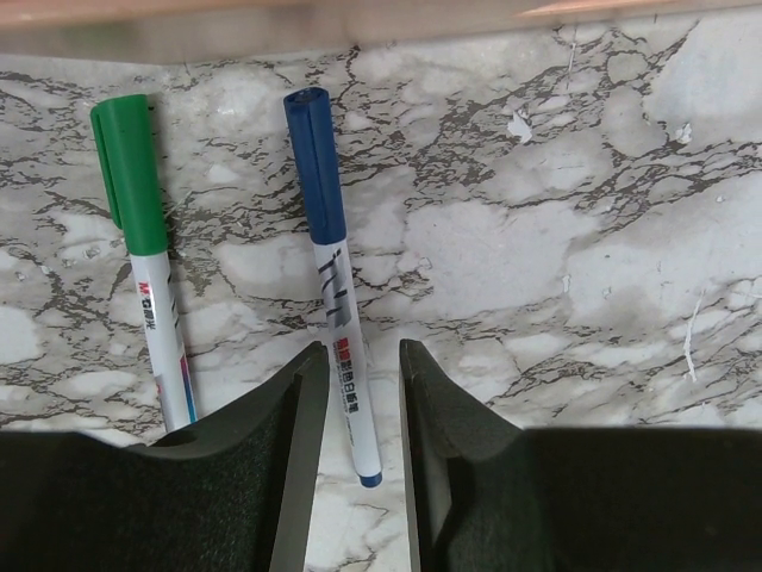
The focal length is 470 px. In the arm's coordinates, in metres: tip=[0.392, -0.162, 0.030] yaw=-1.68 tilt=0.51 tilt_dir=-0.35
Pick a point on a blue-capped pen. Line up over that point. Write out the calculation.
Blue-capped pen: pixel (335, 287)
Spot straight below the gripper: (361, 342)
Gap right in the image: about -0.008 m
Gap up in the image: about 0.020 m
Image right, in the arm's axes = (cos(yaw), sin(yaw)) = (cos(-1.68), sin(-1.68)) = (-0.109, -0.994)
Image up, in the arm's axes = (-sin(yaw), cos(yaw)) = (0.994, -0.109)
Move = gap right * image right + gap up * image up = -0.008 * (-0.109, -0.994) + 0.020 * (0.994, -0.109) = (0.021, 0.006) m
Target = tip + move = (0.392, -0.162) + (0.021, 0.006) = (0.413, -0.156) m
Length of the move = sqrt(0.021^2 + 0.006^2) = 0.022 m
Lined up before the move (within 0.02 m)? 0.022 >= 0.02, so no
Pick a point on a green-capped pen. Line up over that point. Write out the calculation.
Green-capped pen: pixel (144, 263)
Spot straight below the gripper: (361, 342)
Gap right in the image: about -0.061 m
Gap up in the image: about 0.032 m
Image right, in the arm's axes = (cos(yaw), sin(yaw)) = (cos(-1.68), sin(-1.68)) = (-0.109, -0.994)
Image up, in the arm's axes = (-sin(yaw), cos(yaw)) = (0.994, -0.109)
Move = gap right * image right + gap up * image up = -0.061 * (-0.109, -0.994) + 0.032 * (0.994, -0.109) = (0.038, 0.057) m
Target = tip + move = (0.392, -0.162) + (0.038, 0.057) = (0.430, -0.105) m
Length of the move = sqrt(0.038^2 + 0.057^2) = 0.069 m
Lined up before the move (within 0.02 m)? 0.069 >= 0.02, so no
